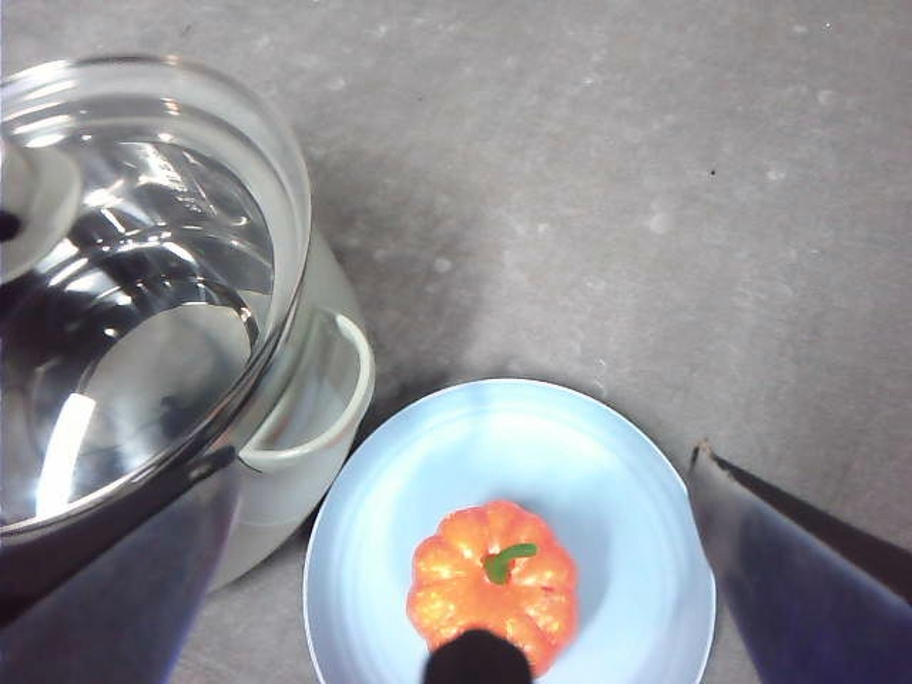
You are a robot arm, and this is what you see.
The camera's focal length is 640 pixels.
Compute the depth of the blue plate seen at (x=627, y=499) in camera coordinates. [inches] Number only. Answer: 14
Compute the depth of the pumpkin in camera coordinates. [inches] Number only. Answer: 11
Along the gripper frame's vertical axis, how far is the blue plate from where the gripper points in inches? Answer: 5 down
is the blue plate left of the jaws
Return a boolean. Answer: False
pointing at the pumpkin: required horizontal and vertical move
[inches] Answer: 0 to the right and 5 down
